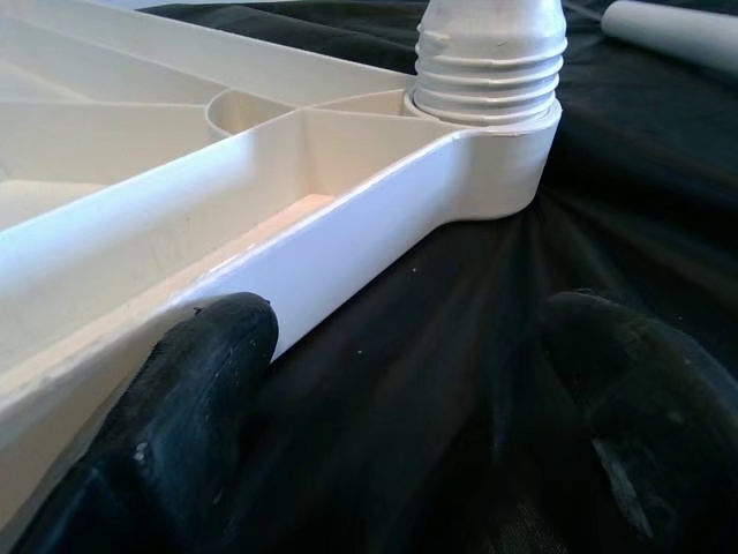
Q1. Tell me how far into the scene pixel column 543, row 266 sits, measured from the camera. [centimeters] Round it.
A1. Around 16cm.

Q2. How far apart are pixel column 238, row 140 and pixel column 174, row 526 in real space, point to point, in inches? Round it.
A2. Around 5in.

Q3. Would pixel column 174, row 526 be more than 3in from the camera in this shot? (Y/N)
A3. N.

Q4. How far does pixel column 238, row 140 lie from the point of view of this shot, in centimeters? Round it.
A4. Around 16cm.

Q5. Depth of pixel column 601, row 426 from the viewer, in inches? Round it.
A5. Around 3in.

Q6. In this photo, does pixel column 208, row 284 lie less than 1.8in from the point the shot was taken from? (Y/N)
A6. N.

